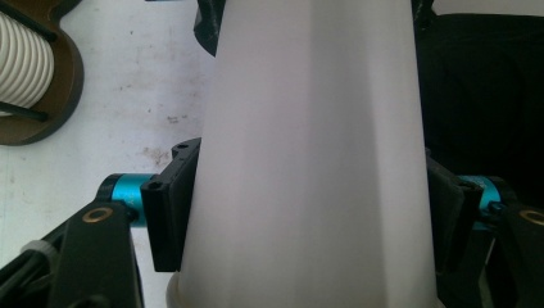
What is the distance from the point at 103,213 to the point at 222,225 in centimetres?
3.0

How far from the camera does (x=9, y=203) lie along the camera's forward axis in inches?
8.60

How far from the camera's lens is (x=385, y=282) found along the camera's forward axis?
0.063 metres

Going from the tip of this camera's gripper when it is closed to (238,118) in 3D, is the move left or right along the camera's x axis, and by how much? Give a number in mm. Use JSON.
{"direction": "left", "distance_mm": 18}

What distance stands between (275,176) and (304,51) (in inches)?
1.27

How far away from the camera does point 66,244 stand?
58 millimetres

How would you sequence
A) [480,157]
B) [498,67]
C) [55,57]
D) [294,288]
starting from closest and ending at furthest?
[294,288] < [55,57] < [498,67] < [480,157]

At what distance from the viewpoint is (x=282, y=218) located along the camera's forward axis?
65 millimetres

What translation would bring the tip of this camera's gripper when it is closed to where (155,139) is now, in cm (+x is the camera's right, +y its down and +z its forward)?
(-10.1, -1.9, 10.5)

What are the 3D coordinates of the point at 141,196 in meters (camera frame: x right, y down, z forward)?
(-0.034, 0.011, 0.073)

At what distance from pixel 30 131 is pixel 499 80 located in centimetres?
45.7

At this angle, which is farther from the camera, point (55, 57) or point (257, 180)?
point (55, 57)

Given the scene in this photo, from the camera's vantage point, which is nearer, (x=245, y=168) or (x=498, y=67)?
(x=245, y=168)

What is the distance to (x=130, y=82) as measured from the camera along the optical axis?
22.4 centimetres

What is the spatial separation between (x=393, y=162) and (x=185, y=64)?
7.84 inches

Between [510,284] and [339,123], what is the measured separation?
0.172 ft

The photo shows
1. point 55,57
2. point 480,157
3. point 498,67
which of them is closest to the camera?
point 55,57

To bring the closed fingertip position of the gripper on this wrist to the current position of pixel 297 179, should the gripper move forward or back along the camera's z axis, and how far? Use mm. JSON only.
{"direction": "back", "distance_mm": 48}

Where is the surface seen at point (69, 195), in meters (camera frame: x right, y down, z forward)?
(-0.159, 0.033, 0.217)

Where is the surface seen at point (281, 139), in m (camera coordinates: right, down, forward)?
(0.002, -0.004, 0.067)

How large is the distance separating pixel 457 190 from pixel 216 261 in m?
0.065

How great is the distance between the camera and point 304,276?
0.062 m

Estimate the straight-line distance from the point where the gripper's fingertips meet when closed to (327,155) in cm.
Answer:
4.8

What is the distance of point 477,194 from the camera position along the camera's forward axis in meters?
0.072

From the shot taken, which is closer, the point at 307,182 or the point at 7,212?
the point at 307,182

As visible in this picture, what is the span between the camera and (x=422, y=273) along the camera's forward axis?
67mm

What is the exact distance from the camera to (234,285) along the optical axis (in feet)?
0.210
